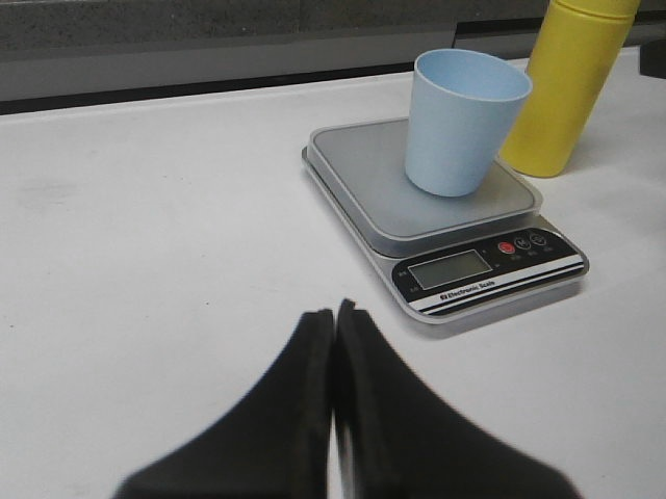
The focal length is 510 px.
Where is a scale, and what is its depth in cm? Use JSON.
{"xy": [454, 257], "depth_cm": 34.7}
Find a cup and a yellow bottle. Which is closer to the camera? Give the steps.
Cup: at (459, 142), depth ≈ 33.2 cm
Yellow bottle: at (584, 31), depth ≈ 38.6 cm
Depths: 33.2 < 38.6
Closer: cup
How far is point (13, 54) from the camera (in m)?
0.439
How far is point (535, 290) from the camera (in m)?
0.336
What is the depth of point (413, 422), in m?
0.072
